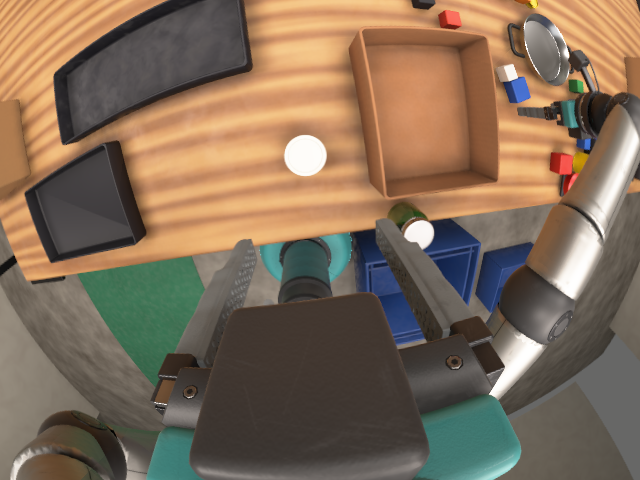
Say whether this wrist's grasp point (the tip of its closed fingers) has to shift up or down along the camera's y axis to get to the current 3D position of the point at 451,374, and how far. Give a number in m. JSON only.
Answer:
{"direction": "down", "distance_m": 0.031}

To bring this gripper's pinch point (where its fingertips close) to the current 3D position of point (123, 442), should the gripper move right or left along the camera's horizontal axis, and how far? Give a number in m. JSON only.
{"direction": "left", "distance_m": 0.183}

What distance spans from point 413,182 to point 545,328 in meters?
0.32

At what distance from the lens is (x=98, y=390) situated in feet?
7.31

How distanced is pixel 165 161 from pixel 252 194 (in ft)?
0.62

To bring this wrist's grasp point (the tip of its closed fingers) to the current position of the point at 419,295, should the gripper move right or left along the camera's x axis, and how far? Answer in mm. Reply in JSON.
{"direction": "right", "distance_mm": 43}

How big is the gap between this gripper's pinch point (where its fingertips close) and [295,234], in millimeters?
335

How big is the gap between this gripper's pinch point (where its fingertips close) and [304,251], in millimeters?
672

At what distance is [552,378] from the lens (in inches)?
109.18

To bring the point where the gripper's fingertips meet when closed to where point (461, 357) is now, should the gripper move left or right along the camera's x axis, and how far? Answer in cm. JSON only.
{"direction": "right", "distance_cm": 3.9}

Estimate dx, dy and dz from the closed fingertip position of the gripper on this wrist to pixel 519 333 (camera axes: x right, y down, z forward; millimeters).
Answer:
(194, 89, 15)

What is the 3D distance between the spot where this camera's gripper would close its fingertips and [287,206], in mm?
318

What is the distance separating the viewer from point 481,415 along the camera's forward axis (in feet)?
0.12

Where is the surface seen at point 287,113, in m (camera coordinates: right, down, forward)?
(-0.055, -0.216, 0.402)

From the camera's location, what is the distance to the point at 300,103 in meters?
0.40

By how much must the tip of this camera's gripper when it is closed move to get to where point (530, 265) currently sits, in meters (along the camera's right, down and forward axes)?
(0.210, 0.025, 0.024)

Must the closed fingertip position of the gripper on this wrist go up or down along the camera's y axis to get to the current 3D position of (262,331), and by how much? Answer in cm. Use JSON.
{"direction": "down", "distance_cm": 1.6}

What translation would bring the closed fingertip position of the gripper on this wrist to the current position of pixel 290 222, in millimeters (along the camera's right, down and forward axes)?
(-53, -34, 320)

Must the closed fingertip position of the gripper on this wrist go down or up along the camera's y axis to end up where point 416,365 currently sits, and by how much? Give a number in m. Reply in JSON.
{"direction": "down", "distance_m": 0.030}

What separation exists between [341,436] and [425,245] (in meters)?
0.44
